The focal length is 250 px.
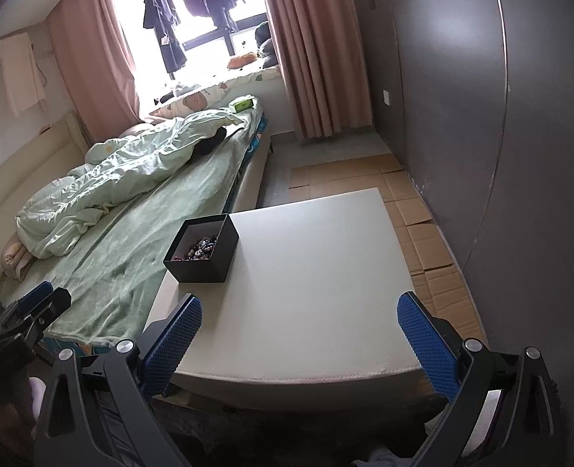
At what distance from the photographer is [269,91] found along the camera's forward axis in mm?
1621

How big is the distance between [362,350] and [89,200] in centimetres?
111.9

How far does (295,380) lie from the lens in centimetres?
25.1

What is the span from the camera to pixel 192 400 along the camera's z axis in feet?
1.39

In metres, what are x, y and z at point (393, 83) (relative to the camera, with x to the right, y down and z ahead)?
(0.555, -0.790, 1.025)

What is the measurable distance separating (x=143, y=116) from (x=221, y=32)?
132.0cm

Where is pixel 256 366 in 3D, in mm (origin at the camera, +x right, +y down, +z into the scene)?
(-40, 169, 278)

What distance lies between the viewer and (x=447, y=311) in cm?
64.1

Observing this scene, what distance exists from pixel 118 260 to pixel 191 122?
67.8 centimetres

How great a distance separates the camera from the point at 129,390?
0.05m

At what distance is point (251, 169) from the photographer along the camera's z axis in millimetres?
1170

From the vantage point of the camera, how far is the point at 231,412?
0.56 m

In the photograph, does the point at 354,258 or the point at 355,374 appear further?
the point at 354,258

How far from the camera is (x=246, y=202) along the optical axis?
1.03 m

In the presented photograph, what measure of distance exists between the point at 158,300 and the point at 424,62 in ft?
3.54

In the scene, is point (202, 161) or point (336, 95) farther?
point (336, 95)

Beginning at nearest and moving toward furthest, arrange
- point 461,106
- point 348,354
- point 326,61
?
point 348,354
point 461,106
point 326,61

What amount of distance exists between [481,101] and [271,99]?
1553 millimetres

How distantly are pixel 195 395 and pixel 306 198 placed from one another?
106.3cm

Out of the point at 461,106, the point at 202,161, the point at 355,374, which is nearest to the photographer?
the point at 355,374

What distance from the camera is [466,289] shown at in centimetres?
66.4

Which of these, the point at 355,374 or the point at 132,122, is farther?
the point at 132,122

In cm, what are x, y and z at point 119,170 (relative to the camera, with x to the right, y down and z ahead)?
(-71.6, -25.9, 84.4)
